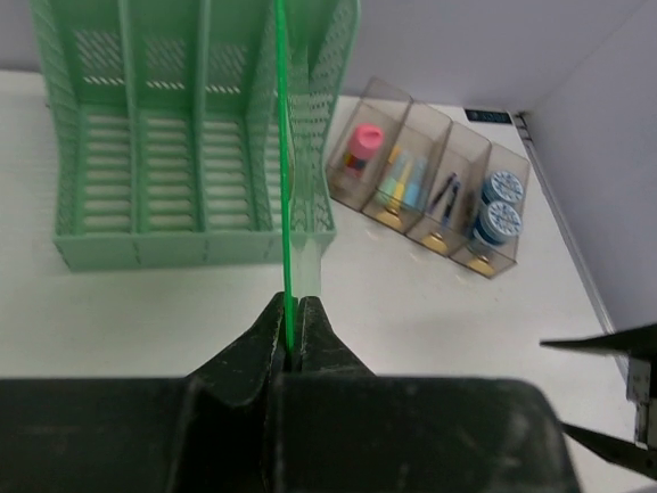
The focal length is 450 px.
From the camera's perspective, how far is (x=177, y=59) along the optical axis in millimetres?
586

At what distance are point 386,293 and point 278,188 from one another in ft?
0.738

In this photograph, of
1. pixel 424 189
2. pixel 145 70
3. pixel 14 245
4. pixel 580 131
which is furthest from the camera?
pixel 580 131

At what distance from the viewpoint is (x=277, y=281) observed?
61.6 centimetres

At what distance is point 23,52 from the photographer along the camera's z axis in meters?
0.615

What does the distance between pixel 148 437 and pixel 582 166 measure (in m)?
0.980

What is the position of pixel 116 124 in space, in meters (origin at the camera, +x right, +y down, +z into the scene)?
(-0.309, -0.177, 0.641)

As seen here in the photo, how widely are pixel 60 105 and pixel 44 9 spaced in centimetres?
10.8

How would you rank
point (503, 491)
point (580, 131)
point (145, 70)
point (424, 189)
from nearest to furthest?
point (503, 491)
point (145, 70)
point (424, 189)
point (580, 131)

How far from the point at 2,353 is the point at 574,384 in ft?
2.534

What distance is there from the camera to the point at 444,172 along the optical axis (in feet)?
2.630

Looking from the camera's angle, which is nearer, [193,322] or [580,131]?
[193,322]

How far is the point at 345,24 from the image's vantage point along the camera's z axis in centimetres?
53.0

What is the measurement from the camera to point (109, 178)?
1.985ft

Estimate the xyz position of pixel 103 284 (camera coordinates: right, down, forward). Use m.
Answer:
(-0.281, 0.047, 0.544)

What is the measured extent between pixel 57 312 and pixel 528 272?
703mm

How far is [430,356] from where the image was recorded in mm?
635

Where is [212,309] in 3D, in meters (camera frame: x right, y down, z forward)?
(-0.150, 0.081, 0.572)

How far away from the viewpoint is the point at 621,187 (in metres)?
0.791

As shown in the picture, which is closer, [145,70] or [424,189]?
[145,70]

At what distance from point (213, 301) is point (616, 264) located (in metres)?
0.698

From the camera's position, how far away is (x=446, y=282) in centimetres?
70.0

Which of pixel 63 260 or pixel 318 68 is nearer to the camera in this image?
pixel 63 260
